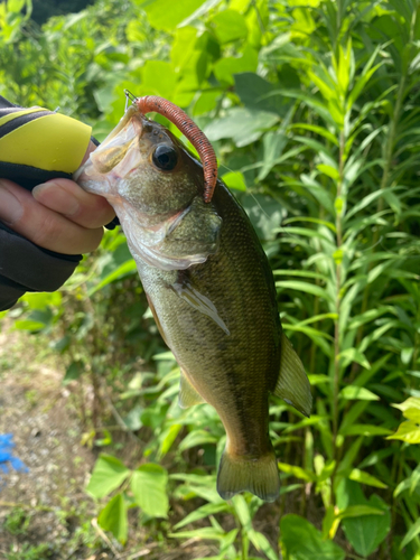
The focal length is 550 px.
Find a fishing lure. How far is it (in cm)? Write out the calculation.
Position in the image: (186, 131)
Opposite edges: (127, 90), (216, 180)
Size in the image = √((216 - 127)² + (180 - 90)²) = 127 px
Physical size ≈ 6.0 cm
Distance from the camera = focal length × physical size / size in the image = 550 × 6.0 / 127 = 26.0 cm
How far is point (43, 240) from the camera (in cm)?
30.1
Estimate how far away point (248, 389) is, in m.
0.31
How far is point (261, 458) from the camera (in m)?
0.33
